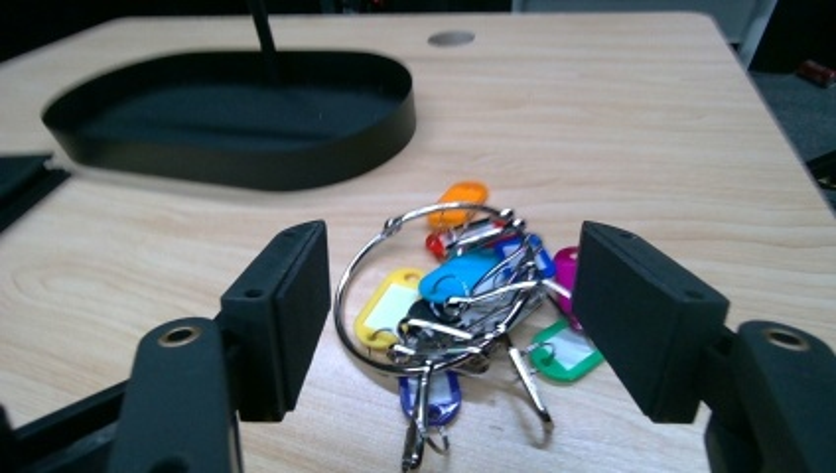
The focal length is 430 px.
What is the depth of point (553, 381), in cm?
15.7
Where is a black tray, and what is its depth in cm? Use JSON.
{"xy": [186, 117], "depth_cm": 35.4}
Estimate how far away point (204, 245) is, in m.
0.231
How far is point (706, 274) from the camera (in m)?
0.188
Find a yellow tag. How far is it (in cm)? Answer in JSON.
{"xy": [395, 294], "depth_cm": 18.8}
